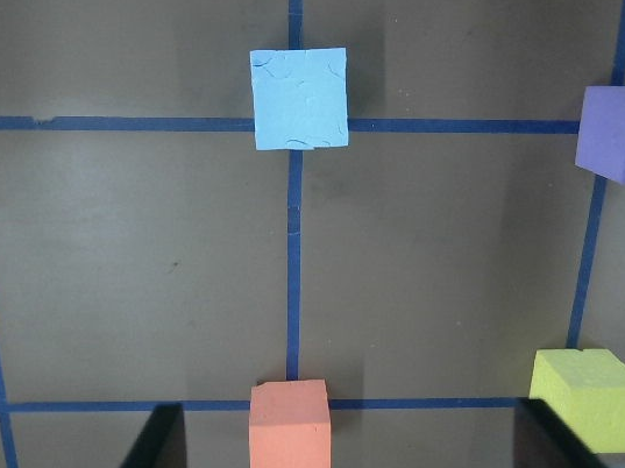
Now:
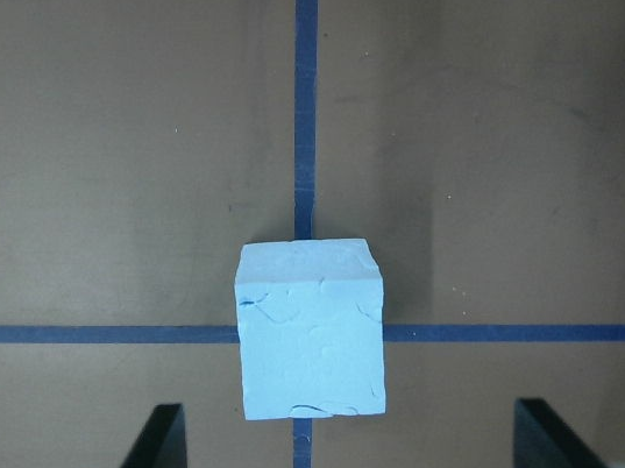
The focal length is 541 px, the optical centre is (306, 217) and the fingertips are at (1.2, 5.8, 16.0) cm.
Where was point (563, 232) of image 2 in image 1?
[476, 48]
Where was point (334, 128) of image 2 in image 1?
out of view
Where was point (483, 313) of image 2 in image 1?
[421, 110]
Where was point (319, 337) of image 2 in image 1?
[305, 90]
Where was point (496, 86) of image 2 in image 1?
out of view
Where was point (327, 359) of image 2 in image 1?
[310, 106]
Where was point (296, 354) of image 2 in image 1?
[289, 102]
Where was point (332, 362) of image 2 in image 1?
[313, 108]
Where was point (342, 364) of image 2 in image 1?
[320, 110]
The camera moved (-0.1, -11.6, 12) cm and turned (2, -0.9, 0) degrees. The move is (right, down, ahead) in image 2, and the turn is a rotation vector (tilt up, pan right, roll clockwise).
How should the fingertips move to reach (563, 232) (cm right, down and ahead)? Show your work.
Match in image 1: (476, 48)
Lens distortion: small
With the camera's turn undone = (476, 48) rotated by (-2, 0.9, 0) degrees = (484, 68)
Disparity in y = 68 − 232 = -164 px
Pixels from centre = 68 − 217 = -149 px
Depth = (focal length × move down − pixels from centre × move ahead) ÷ disparity = (541 × (-11.6) − (-149) × 12) ÷ (-164) = (-6275.6 − (-1788)) ÷ (-164) = -4487.6 ÷ (-164) = 27.4 cm
Right of the camera = (x − centre x) × depth ÷ focal length = (563 − 306) × 27.4 ÷ 541 = 13.0 cm
Down from the camera = (y − centre y) × depth ÷ focal length = (232 − 217) × 27.4 ÷ 541 = 0.8 cm
Offset = (right, down, depth) − fingertips = (13.0, 0.8, 27.4) − (1.2, 5.8, 16.0) = (11.8, -5.0, 11.4) cm
Would the fingertips close on that exact spot? no
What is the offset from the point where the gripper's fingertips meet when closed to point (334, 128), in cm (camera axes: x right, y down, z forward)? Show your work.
Match in image 1: out of view, so can't triangulate
Estimated depth ≈ 25.6 cm
Right of the camera = (x − centre x) × depth ÷ focal length = (334 − 306) × 25.6 ÷ 541 = 1.3 cm
Down from the camera = (y − centre y) × depth ÷ focal length = (128 − 217) × 25.6 ÷ 541 = -4.2 cm
Offset = (right, down, depth) − fingertips = (1.3, -4.2, 25.6) − (1.2, 5.8, 16.0) = (0.1, -10.0, 9.6) cm
Would the fingertips close on that exact spot? no
